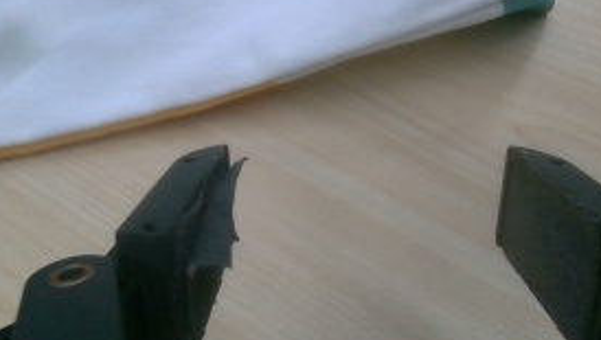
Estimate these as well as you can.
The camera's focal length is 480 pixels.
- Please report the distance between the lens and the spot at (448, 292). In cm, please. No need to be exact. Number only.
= 15
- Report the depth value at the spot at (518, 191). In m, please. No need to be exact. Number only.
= 0.09
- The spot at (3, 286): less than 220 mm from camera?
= yes
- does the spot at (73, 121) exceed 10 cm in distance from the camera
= yes
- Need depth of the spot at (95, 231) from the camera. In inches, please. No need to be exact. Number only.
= 7
